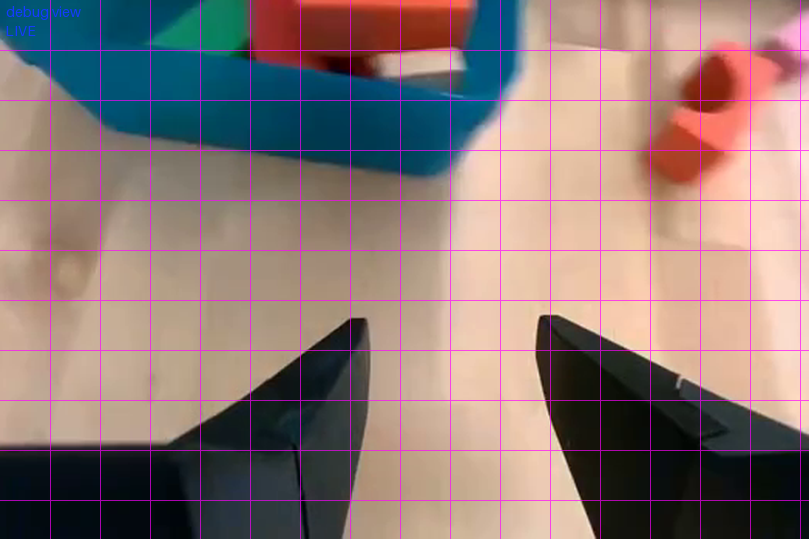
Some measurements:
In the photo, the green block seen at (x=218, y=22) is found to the left of the gripper.
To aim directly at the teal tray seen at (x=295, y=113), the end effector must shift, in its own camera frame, up.
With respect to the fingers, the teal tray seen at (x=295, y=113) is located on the left.
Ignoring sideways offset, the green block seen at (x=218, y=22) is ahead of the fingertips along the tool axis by 5.3 inches.
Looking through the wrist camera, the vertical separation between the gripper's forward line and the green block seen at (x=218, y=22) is 2.9 inches up.
